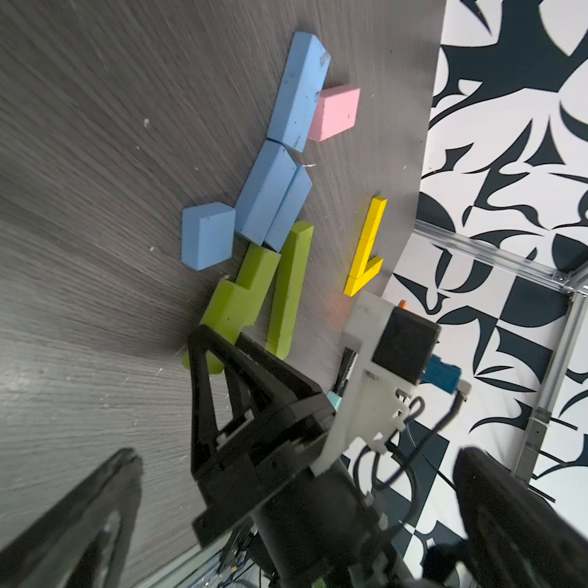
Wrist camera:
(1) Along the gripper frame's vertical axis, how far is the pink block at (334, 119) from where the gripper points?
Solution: Up: 79 millimetres
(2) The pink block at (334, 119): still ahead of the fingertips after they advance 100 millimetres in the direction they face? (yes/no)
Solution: Yes
